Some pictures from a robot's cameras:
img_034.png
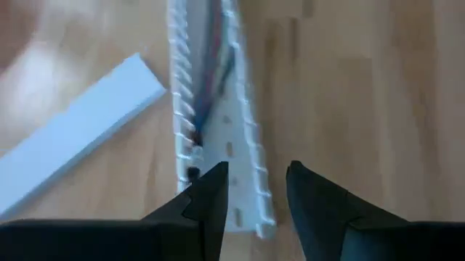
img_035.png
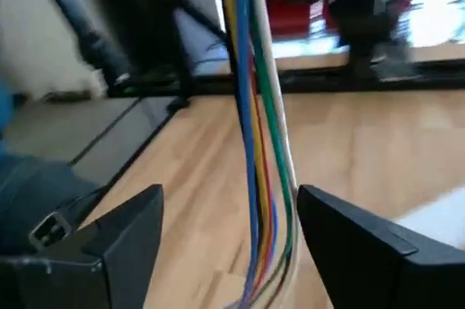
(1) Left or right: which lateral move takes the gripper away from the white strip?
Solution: Left.
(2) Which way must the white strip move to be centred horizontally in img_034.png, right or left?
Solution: Right.
